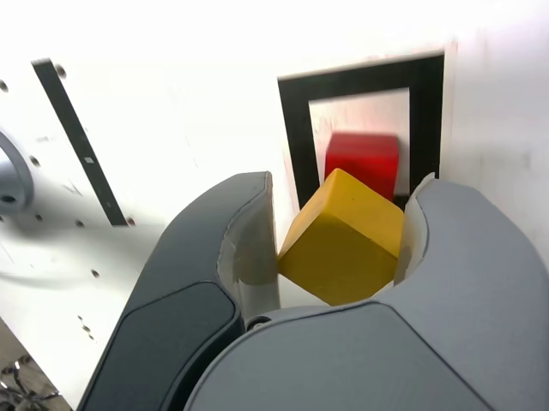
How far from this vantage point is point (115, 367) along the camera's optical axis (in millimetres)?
61

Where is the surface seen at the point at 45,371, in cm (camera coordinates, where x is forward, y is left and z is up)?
(53.5, 36.4, -26.7)

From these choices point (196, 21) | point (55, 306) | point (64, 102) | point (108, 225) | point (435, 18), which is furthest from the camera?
point (55, 306)

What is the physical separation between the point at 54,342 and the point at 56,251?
19.8 cm

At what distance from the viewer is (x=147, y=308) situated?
0.07 m

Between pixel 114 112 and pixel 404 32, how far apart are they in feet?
0.69

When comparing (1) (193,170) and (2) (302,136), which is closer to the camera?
(2) (302,136)

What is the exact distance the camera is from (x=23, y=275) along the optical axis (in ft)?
1.34

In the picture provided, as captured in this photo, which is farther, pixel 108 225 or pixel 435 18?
pixel 108 225

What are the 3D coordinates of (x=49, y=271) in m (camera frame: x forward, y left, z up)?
(0.391, 0.262, -0.078)

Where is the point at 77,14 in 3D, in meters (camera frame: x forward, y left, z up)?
(0.228, 0.133, 0.132)

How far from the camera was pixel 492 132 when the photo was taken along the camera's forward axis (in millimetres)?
199

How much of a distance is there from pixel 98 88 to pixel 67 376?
19.32 inches

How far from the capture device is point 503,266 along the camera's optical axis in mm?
67

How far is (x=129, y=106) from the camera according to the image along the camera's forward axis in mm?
253

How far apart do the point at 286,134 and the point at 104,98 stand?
0.476 ft

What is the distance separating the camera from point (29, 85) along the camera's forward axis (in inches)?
10.51

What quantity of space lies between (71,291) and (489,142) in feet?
1.46

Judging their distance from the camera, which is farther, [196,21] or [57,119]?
[57,119]

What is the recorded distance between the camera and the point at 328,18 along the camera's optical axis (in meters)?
0.19

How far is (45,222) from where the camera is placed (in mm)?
347

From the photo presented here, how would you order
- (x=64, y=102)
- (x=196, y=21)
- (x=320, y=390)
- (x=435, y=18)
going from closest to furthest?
(x=320, y=390) < (x=435, y=18) < (x=196, y=21) < (x=64, y=102)
